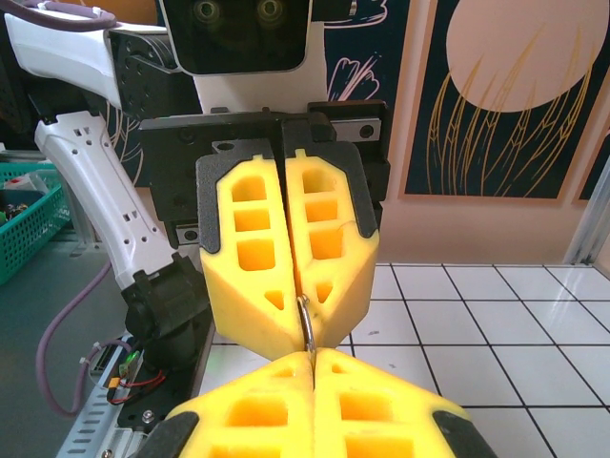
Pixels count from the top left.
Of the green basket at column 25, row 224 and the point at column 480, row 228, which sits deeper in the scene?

The point at column 480, row 228

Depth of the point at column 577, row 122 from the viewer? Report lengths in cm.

Roughly 67.2 cm

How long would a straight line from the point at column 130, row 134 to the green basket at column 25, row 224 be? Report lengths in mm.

Roughly 233 mm

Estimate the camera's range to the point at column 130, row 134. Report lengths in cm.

Roughly 66.6 cm

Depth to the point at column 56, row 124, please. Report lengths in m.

Roughly 0.384 m

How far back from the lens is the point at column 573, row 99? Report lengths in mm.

Roughly 653 mm

